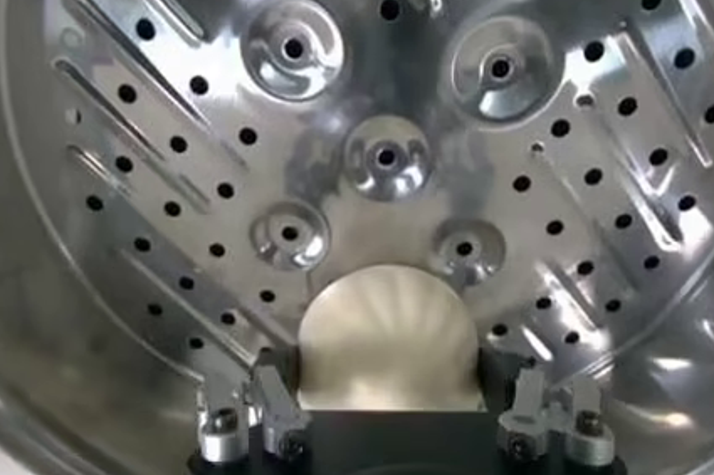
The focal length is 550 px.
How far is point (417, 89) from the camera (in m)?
0.196
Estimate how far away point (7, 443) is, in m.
0.183
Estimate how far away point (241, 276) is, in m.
0.237
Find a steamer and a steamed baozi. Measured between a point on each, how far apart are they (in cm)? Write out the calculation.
Steamer: at (37, 136), depth ≈ 20.7 cm
Steamed baozi: at (383, 338), depth ≈ 22.7 cm
Gap in the image plane ≈ 15.4 cm
Depth gap = 22.7 - 20.7 = 2.0 cm
Total distance = √(gap in the image plane² + depth gap²) = √(15.4² + 2.0²) = 15.5 cm
